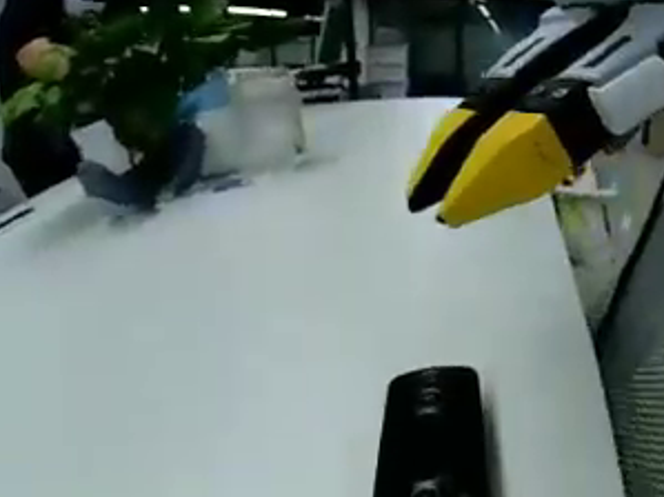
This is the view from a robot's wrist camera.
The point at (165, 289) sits 33.5 cm from the camera.
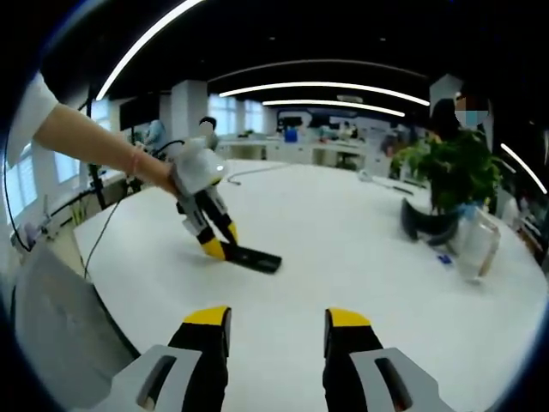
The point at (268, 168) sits 98.2 cm from the camera.
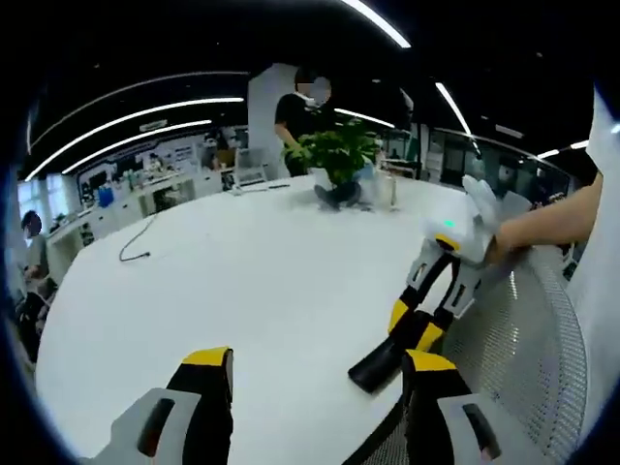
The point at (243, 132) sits 433.7 cm from the camera.
